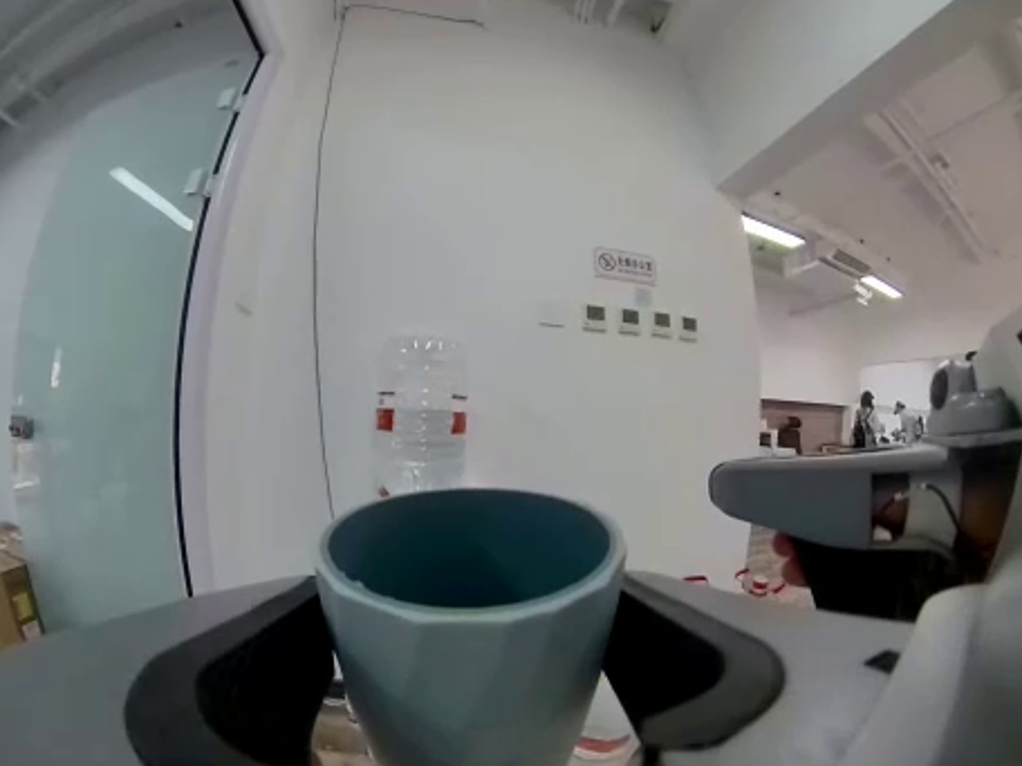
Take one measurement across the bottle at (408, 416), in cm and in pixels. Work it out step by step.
True span ≈ 23.3 cm
Edge pixels: (375, 416), (465, 416)
Apparent span = 465 - 375 = 90 px
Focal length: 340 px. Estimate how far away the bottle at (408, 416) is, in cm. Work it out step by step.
Distance from the camera = focal length * true span / apparent span = 340 * 23.3 / 90 = 88.0 cm
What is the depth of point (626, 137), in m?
1.190
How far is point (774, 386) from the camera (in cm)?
197.5
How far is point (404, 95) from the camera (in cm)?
110.0
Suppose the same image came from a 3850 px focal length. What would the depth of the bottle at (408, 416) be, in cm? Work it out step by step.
Distance from the camera = focal length * true span / apparent span = 3850 * 23.3 / 90 = 996.7 cm
